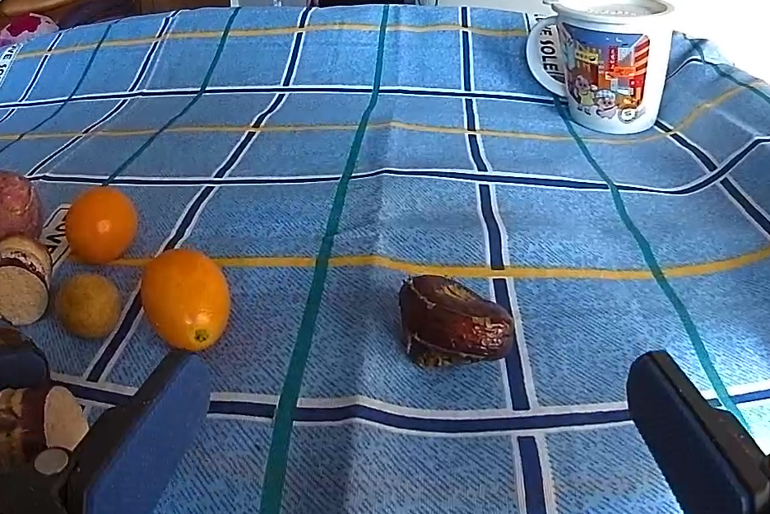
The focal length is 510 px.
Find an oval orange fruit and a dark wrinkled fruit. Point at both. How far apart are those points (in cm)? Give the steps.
Oval orange fruit: pixel (186, 297), depth ≈ 16.0 cm
Dark wrinkled fruit: pixel (453, 322), depth ≈ 15.7 cm
Gap across the image ≈ 9.1 cm
Depth gap = 16.0 - 15.7 = 0.3 cm
Total distance = √(gap across the image² + depth gap²) = √(9.1² + 0.3²) = 9.1 cm
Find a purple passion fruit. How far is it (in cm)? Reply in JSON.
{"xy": [1, 213], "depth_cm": 18.3}
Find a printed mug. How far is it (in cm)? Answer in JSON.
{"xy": [609, 65], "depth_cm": 33.5}
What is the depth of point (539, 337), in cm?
18.4
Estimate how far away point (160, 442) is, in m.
0.08
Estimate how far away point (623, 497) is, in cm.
12.2
